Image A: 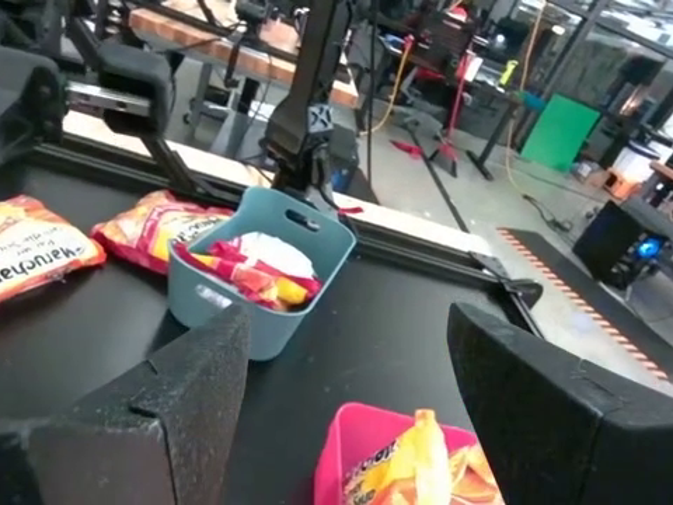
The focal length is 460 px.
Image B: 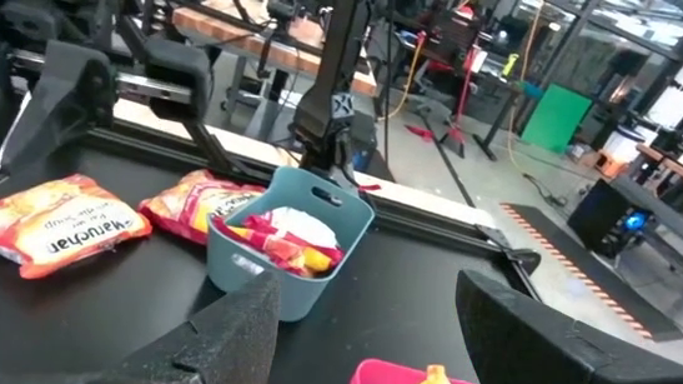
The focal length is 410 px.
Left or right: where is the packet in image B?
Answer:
left
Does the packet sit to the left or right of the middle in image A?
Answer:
left
